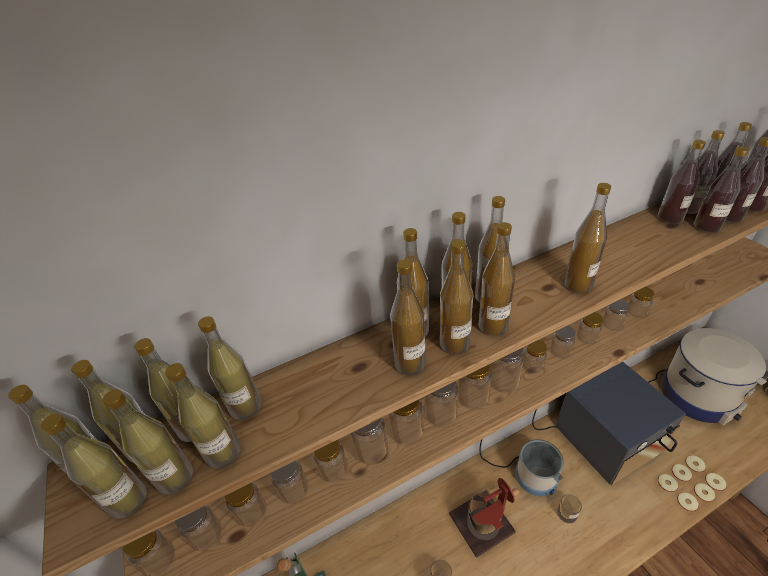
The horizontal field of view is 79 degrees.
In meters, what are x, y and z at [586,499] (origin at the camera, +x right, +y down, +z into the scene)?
(0.784, 0.819, 1.790)

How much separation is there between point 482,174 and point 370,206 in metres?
0.289

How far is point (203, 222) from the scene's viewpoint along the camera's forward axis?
822 millimetres

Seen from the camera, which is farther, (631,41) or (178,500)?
(631,41)

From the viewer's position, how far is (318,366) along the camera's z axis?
1098mm

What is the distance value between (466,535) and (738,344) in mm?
1369

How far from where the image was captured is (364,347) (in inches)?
44.57

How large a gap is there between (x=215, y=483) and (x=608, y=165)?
1243 millimetres

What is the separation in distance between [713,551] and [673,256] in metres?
2.009

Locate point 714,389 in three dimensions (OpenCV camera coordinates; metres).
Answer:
(1.332, 0.409, 1.863)

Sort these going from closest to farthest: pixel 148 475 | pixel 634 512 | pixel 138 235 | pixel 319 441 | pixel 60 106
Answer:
pixel 60 106, pixel 138 235, pixel 148 475, pixel 319 441, pixel 634 512

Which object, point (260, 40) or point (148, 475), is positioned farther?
point (148, 475)

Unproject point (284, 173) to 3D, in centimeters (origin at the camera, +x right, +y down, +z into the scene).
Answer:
(-18.1, -20.8, 84.1)

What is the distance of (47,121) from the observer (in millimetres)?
636

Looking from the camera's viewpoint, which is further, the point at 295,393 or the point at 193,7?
the point at 295,393

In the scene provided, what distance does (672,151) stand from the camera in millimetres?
1376

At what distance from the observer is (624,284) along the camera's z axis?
4.035ft

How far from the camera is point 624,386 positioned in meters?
1.843

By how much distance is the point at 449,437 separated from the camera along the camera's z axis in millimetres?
1307

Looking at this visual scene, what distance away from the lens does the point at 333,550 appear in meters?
1.721

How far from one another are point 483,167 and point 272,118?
19.81 inches

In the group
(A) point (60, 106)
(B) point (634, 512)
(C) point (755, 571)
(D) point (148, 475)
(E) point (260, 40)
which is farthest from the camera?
(C) point (755, 571)

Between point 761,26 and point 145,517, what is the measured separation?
1879 millimetres
